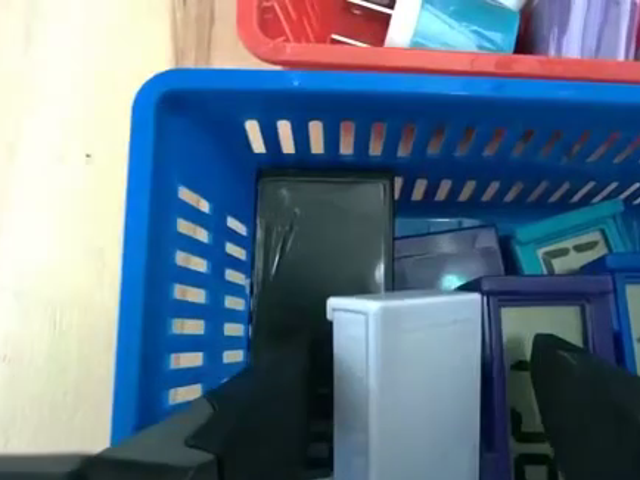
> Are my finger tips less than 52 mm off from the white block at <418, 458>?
Yes
